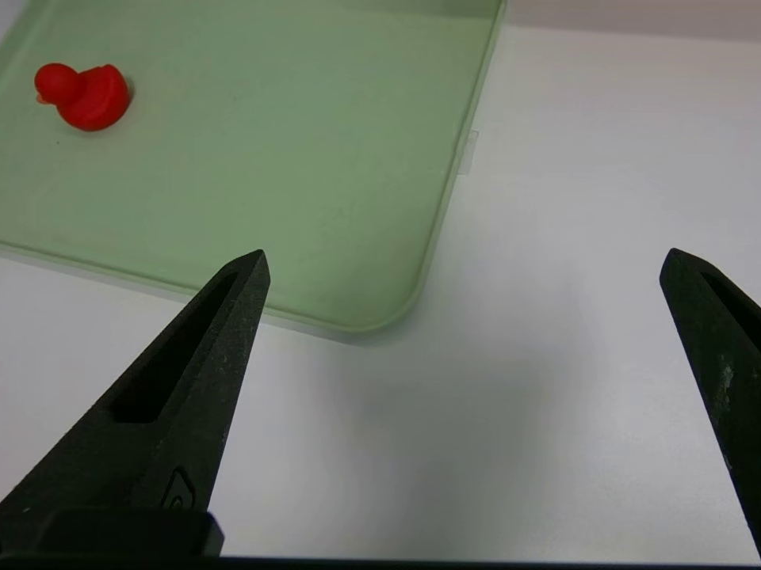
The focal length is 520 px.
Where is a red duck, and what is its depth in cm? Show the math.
Location: (82, 96)
Opposite edges: (81, 130), (83, 71)
Apparent size = sqrt((83 - 81)**2 + (130 - 71)**2) = 59 px
True size ~ 4.0 cm
Depth = focal length * true size / apparent size = 520 * 4.0 / 59 = 35.3 cm
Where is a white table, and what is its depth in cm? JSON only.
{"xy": [620, 199], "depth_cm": 27.4}
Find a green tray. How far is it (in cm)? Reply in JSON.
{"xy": [303, 157], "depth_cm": 31.8}
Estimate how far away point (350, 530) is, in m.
0.238
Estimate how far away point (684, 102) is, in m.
0.288
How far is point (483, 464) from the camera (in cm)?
23.9
